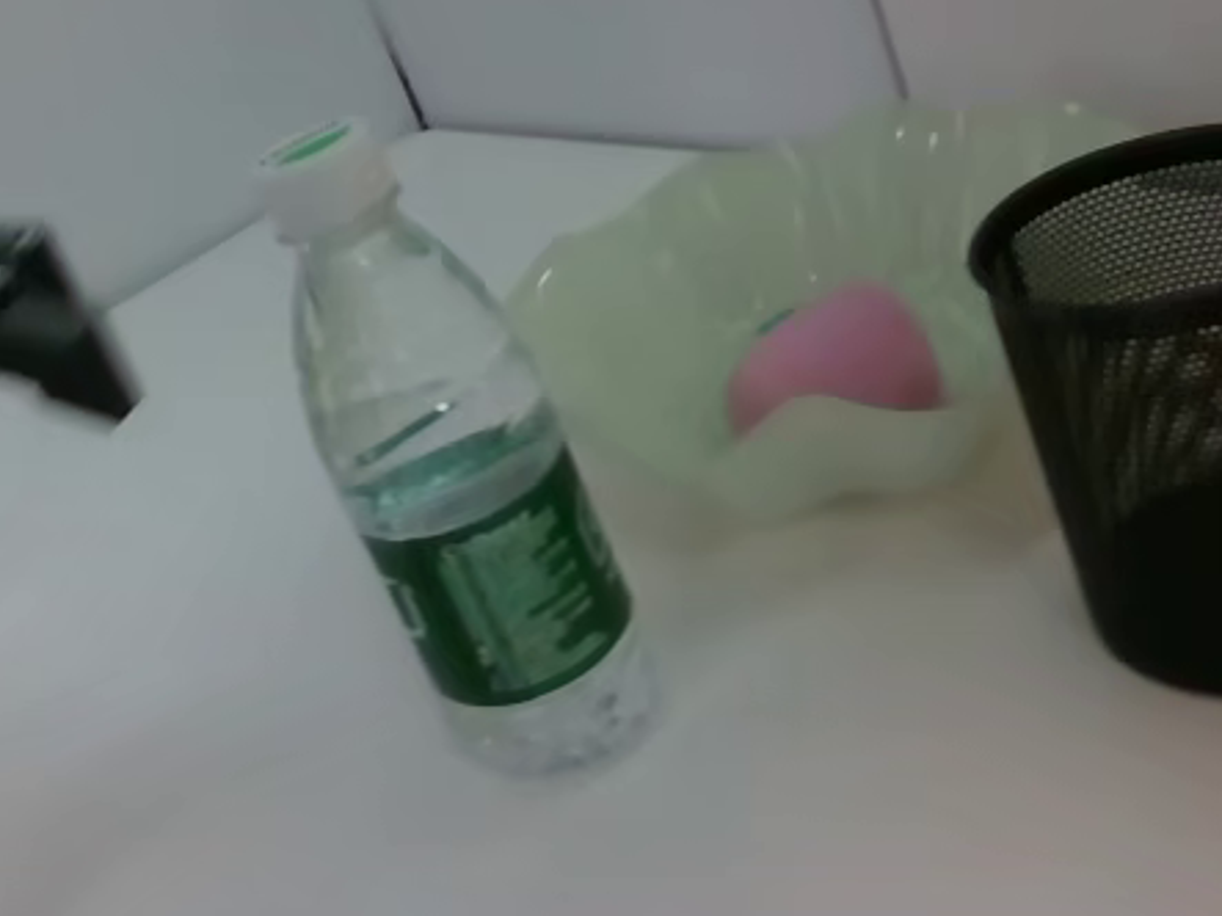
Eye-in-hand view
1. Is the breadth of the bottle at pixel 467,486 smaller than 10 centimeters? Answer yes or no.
yes
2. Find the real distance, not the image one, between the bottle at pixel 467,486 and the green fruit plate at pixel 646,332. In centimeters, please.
Best guess: 20.2 centimeters.
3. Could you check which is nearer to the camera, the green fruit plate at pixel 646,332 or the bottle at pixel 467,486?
The bottle is nearer the lens.
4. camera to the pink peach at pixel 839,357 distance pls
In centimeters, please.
Close to 48.6 centimeters.
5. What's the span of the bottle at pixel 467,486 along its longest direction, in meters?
It's 0.178 meters long.
